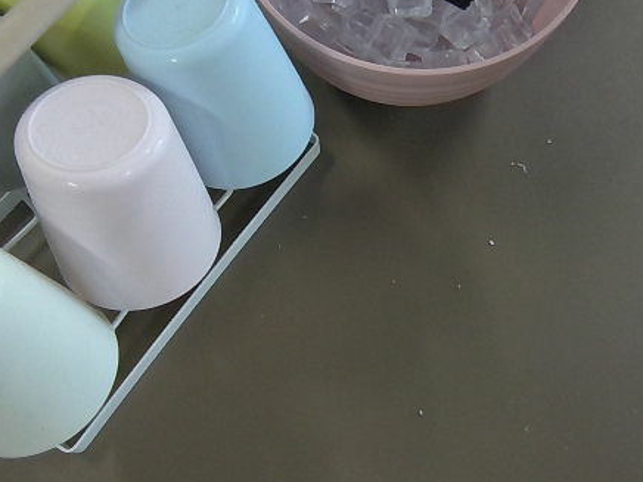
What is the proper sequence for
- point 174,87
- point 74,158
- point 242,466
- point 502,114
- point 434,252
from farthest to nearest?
1. point 502,114
2. point 434,252
3. point 242,466
4. point 174,87
5. point 74,158

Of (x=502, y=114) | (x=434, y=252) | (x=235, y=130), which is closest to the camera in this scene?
(x=235, y=130)

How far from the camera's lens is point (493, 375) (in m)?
0.388

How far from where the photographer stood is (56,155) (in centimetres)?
26.5

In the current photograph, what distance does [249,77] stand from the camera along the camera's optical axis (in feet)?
0.967

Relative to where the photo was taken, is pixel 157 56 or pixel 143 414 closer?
pixel 157 56

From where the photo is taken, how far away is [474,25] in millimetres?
406

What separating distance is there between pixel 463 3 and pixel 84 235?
23.8cm

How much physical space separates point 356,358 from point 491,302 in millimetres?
88

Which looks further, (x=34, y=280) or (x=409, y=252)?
(x=409, y=252)

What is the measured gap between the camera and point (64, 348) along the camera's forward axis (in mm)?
281

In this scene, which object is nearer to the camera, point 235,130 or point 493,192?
point 235,130

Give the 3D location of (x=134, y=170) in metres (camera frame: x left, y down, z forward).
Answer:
(0.070, -0.027, 0.267)

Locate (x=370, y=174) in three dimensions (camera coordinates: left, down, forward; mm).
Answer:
(-31, -42, 434)

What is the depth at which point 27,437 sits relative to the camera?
288 mm

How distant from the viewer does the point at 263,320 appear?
0.407 m

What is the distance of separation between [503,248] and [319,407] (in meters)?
0.146

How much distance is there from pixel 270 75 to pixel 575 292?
0.225 m

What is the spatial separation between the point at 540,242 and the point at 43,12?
291mm

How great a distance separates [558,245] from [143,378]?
0.846ft

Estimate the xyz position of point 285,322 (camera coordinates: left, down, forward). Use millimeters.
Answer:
(21, 48, 406)

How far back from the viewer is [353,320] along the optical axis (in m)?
0.403

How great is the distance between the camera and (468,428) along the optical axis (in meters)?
0.380
